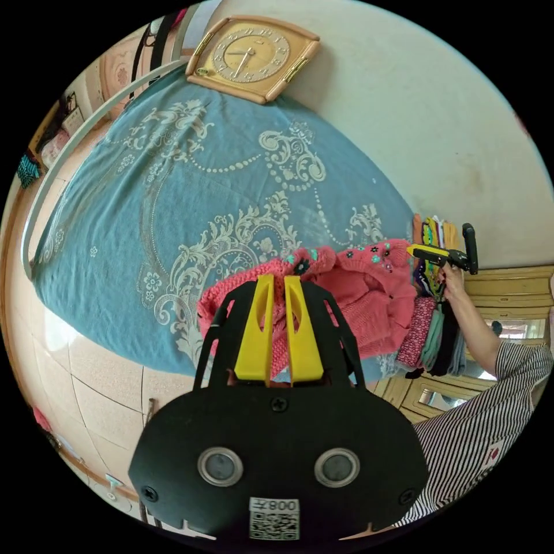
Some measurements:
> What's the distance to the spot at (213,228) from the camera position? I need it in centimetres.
33.5 cm
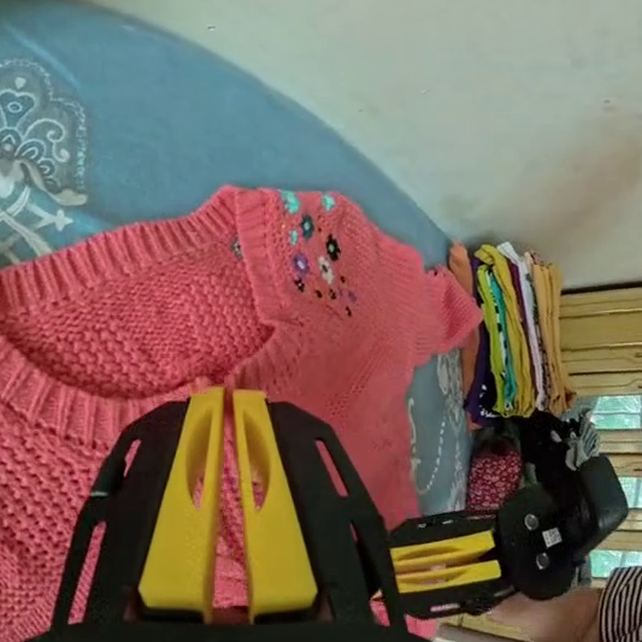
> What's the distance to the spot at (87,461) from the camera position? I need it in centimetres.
13.8 cm
